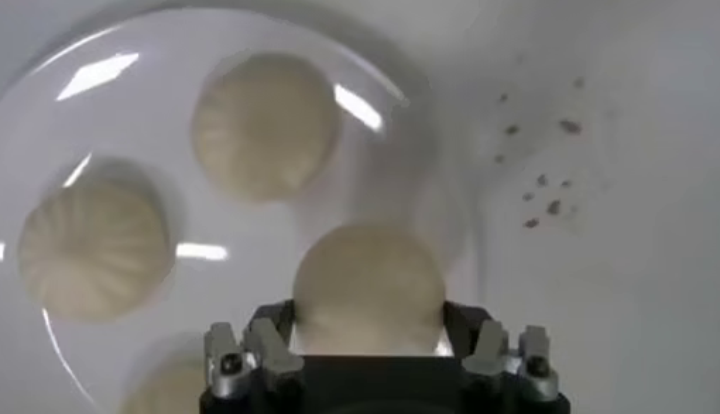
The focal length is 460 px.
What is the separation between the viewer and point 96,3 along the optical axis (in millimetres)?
284

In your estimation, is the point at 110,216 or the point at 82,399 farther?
the point at 82,399

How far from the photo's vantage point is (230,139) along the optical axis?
283 mm

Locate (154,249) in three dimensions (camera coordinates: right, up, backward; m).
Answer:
(-0.127, -0.026, -0.282)

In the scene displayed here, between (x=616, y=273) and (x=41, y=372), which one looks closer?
(x=41, y=372)

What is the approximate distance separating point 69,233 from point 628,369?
0.394 meters

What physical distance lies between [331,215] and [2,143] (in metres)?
0.203

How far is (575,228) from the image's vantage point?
33.7 centimetres

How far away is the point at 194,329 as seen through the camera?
0.307 m

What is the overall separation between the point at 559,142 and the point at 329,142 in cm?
16.4

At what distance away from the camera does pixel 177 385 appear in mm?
290

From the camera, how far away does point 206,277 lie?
12.03 inches

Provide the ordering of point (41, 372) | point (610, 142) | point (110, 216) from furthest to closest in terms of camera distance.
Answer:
1. point (610, 142)
2. point (41, 372)
3. point (110, 216)

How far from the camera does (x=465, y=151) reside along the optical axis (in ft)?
1.058

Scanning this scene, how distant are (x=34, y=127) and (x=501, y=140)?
0.300 m

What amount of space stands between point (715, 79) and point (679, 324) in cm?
18.3

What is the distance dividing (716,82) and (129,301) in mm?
430

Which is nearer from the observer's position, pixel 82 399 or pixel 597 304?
pixel 82 399

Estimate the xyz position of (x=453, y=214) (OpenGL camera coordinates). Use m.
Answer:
(0.065, -0.005, -0.323)

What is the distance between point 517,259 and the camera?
334mm

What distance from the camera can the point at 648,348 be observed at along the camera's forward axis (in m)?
0.353

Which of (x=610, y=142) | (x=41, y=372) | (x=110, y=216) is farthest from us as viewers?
(x=610, y=142)

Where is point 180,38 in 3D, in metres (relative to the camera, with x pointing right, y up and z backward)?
(-0.110, 0.102, -0.276)
